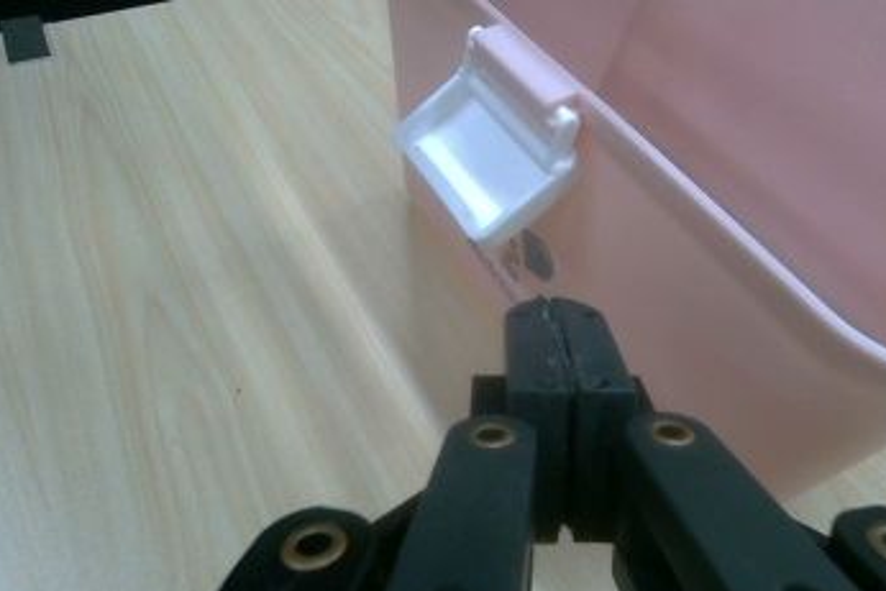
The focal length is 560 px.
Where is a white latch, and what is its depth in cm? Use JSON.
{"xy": [485, 136], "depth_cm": 14.1}
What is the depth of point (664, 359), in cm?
13.7
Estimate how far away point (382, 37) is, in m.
0.36
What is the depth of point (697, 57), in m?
0.27
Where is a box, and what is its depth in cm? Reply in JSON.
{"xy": [772, 195], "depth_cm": 26.7}
